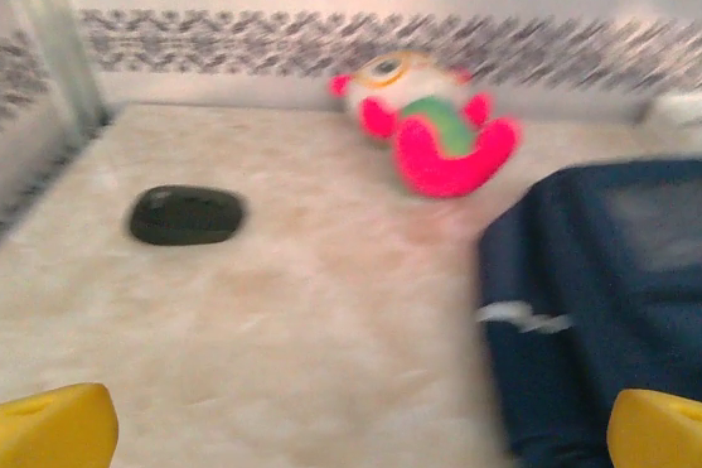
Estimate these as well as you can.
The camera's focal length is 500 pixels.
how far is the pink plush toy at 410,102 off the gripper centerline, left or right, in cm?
4.3 centimeters right
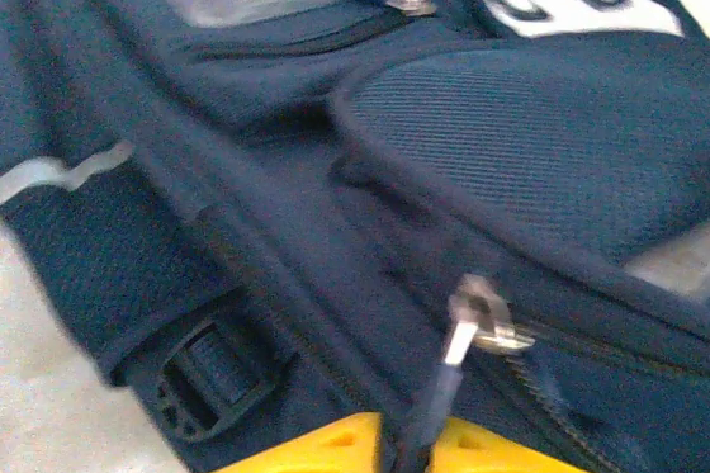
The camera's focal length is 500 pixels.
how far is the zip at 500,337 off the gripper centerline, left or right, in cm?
1.7 centimeters right
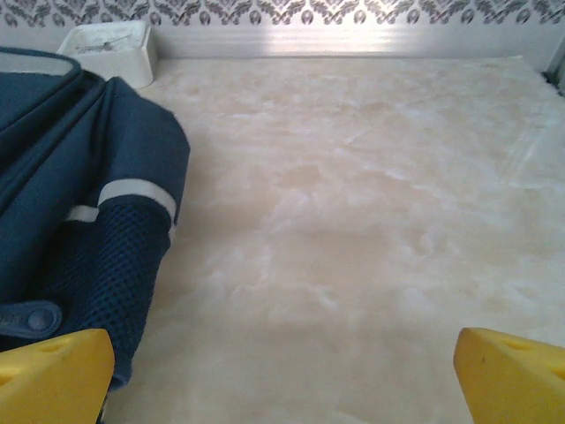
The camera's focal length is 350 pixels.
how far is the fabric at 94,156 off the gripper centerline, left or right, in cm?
10.4 centimeters left
